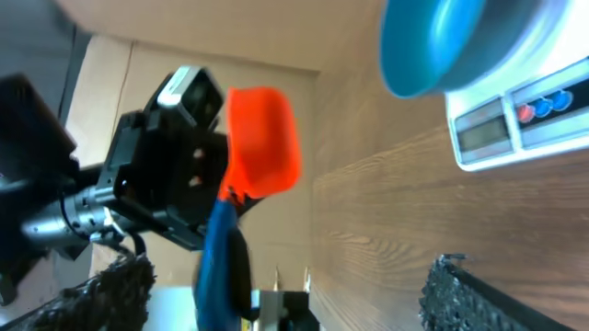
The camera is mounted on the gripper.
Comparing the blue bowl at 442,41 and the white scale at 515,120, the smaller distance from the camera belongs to the white scale.
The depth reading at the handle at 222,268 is 0.080 m.
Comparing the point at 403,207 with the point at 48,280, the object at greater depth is the point at 403,207.
